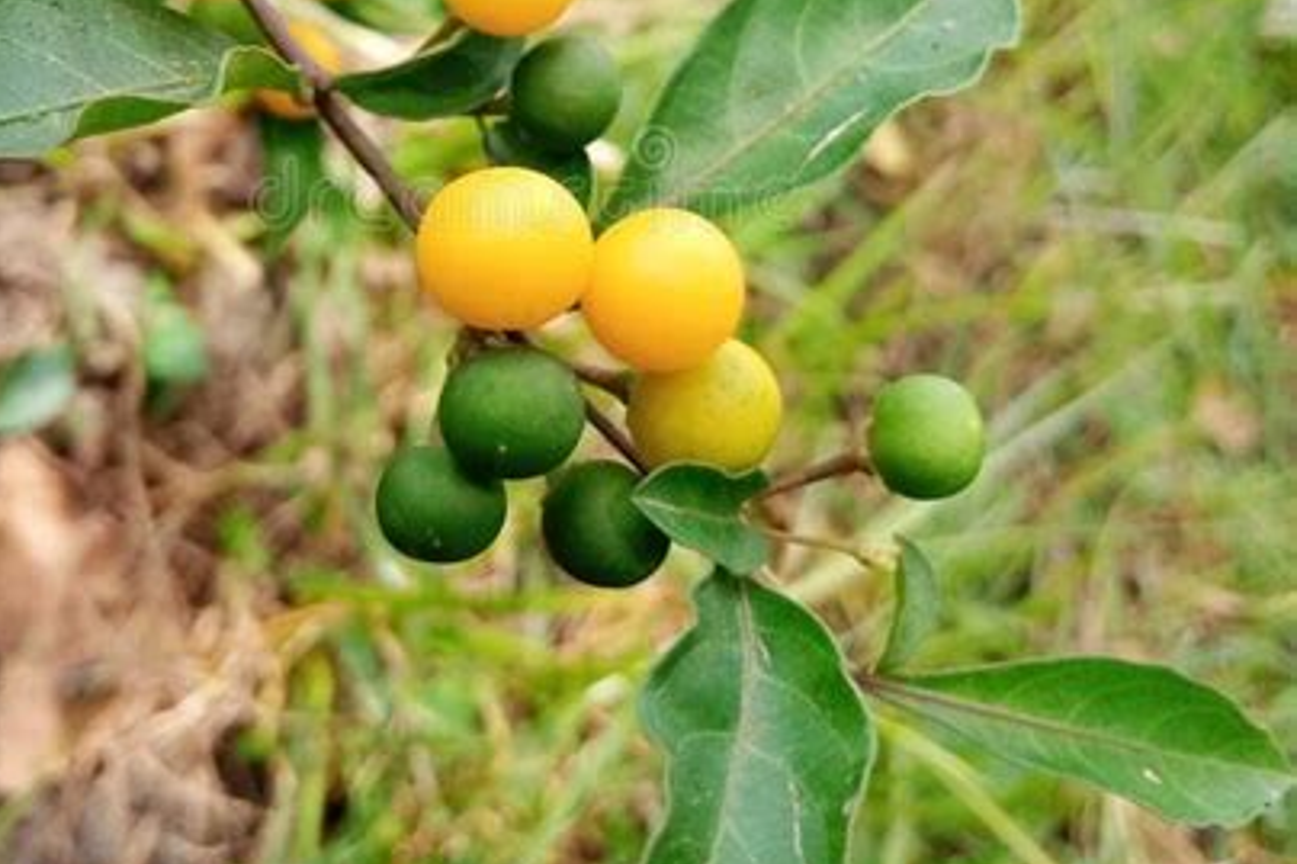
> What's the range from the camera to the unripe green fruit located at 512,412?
Approx. 6.5 inches.
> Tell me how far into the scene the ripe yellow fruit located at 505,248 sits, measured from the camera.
Approx. 6.4 inches.
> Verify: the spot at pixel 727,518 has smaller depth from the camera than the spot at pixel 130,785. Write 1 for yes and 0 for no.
1
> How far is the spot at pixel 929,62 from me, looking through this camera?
Approx. 7.2 inches.
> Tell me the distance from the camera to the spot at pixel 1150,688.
Approx. 6.8 inches.
